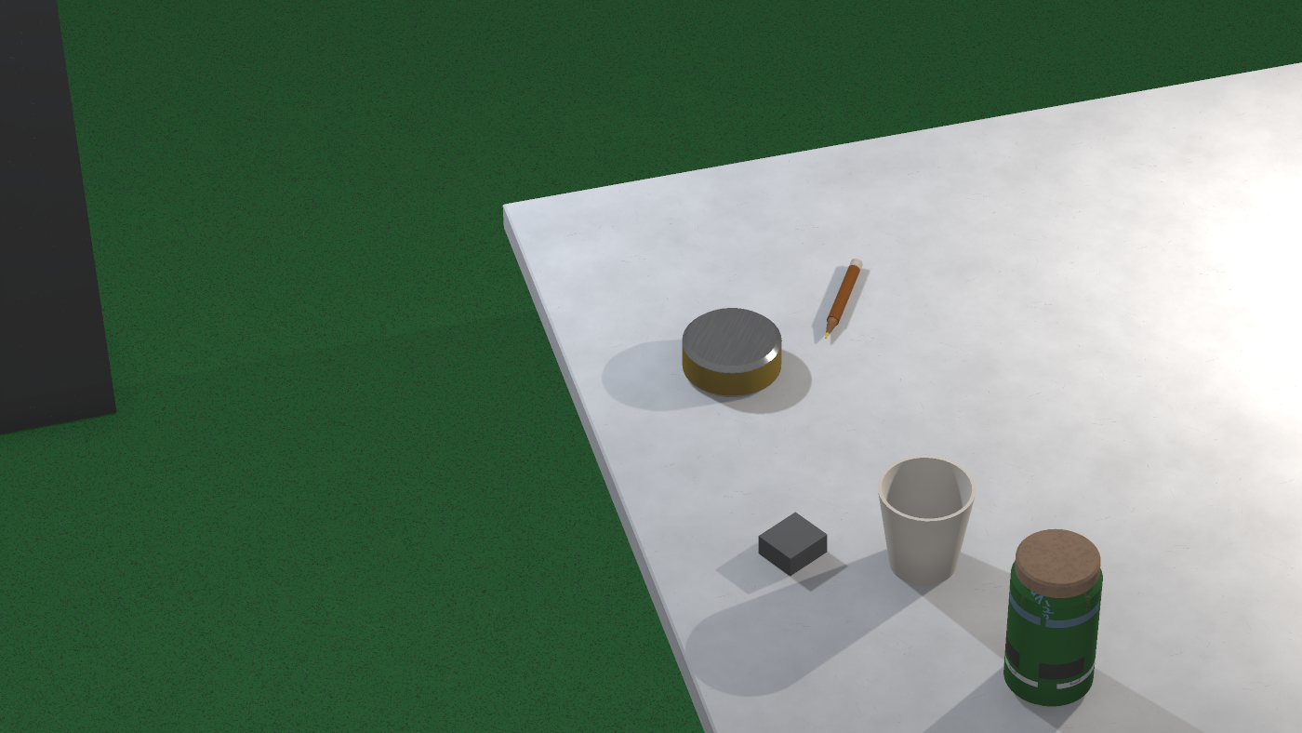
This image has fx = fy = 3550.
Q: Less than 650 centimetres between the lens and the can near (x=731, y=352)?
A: yes
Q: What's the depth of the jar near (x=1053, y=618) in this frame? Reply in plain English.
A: Close to 266 centimetres.
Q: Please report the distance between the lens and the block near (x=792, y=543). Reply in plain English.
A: I'd estimate 285 centimetres.
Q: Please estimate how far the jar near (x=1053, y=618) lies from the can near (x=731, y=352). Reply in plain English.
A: That's roughly 46 centimetres.
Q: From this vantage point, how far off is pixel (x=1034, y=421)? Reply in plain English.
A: That's 299 centimetres.
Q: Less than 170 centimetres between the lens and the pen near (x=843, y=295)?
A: no
